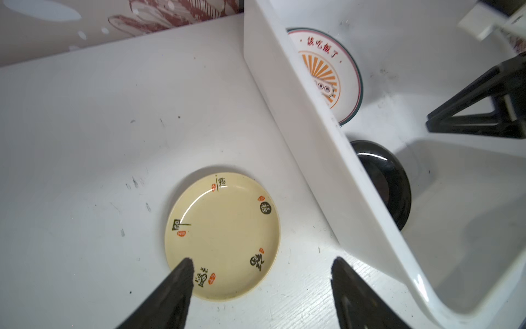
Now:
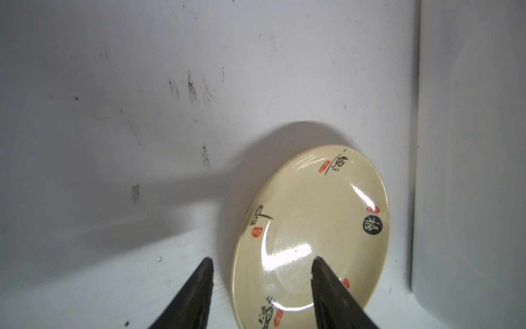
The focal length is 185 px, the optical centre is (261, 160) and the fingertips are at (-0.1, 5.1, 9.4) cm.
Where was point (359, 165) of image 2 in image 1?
[235, 178]
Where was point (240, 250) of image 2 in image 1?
[170, 245]
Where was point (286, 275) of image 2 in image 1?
[211, 253]
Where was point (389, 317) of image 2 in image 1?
[328, 271]
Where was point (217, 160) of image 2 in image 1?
[154, 206]
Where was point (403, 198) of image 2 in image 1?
[298, 182]
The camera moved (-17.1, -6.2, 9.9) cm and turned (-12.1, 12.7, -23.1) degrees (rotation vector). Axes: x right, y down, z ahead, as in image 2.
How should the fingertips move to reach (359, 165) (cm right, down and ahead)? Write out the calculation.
In image 1: (235, 178)
Lens distortion: small
With the camera's turn undone = (235, 178) rotated by (12.1, -12.7, 23.1) degrees = (194, 118)
Parallax in x = 194 - 359 = -165 px
Pixels from centre = 194 - 261 = -67 px
Depth = (focal length * move right - pixels from centre * move ahead) / parallax = (185 * (-17.1) - (-67) * 9.9) / (-165) = (-3163.5 - (-663.3)) / (-165) = -2500.2 / (-165) = 15.2 cm
Right of the camera = (x - centre x) * depth / focal length = (359 - 261) * 15.2 / 185 = 8.1 cm
Down from the camera = (y - centre y) * depth / focal length = (165 - 160) * 15.2 / 185 = 0.4 cm
Offset = (right, down, depth) - fingertips = (8.1, 0.4, 15.2) - (-0.1, 5.1, 9.4) = (8.2, -4.7, 5.8) cm
Would the fingertips close on that exact spot? no
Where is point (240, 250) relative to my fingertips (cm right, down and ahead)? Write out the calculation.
In image 1: (170, 245)
Lens distortion: small
With the camera's turn undone = (170, 245) rotated by (12.1, -12.7, 23.1) degrees = (97, 158)
Parallax in x = 97 - 240 = -143 px
Pixels from centre = 97 - 261 = -164 px
Depth = (focal length * move right - pixels from centre * move ahead) / parallax = (185 * (-17.1) - (-164) * 9.9) / (-143) = (-3163.5 - (-1623.6)) / (-143) = -1539.9 / (-143) = 10.8 cm
Right of the camera ≈ -1.3 cm
Down from the camera ≈ 4.9 cm
Offset = (right, down, depth) - fingertips = (-1.3, 4.9, 10.8) - (-0.1, 5.1, 9.4) = (-1.2, -0.2, 1.4) cm
Would the fingertips close on that exact spot? maybe
